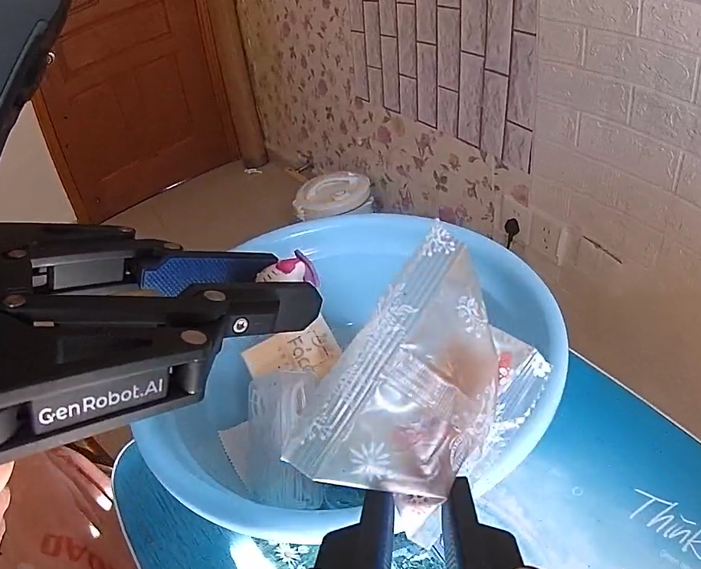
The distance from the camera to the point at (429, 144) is 113.9cm.
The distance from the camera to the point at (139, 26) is 182.1cm.
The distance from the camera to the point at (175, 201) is 217.5cm.
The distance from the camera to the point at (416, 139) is 117.9cm.
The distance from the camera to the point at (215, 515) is 18.1cm.
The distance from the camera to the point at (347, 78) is 135.1cm.
